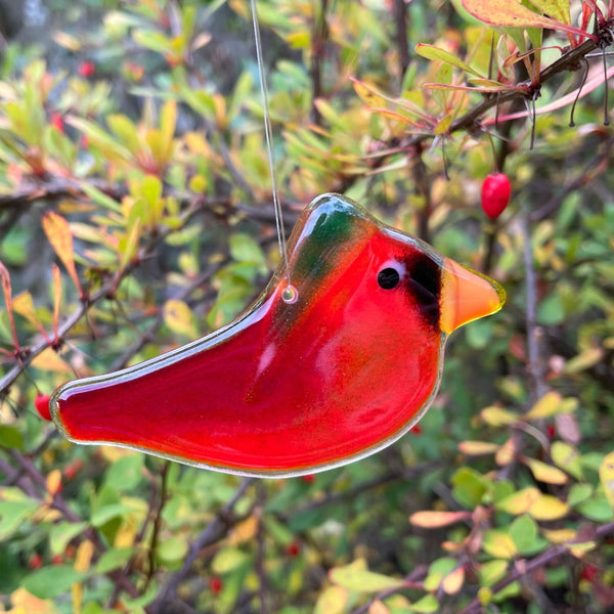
**Question:** The green leaf at (362, 578) is how far from the camera? [mm]
**Answer:** About 244 mm from the camera.

**Question:** In three-dimensional space, how far apart are the red berry at (495, 194) and point (83, 410)? [mm]
**Answer:** Around 112 mm.

**Question:** How far does the glass bird ornament lie from the point of view of this shot? [mm]
**Answer:** Approximately 200 mm.

**Question:** How far is it from the glass bird ornament at (296, 357) over to the green leaf at (362, 578)? [mm]
**Answer:** Roughly 80 mm in a straight line.

**Question:** Distance between point (478, 54) and the bird's orange beak at (467, 296) please
[mm]
**Answer:** Straight line: 69 mm.

**Question:** Depth reading at the red berry at (495, 194)? [mm]
**Answer:** Roughly 215 mm.

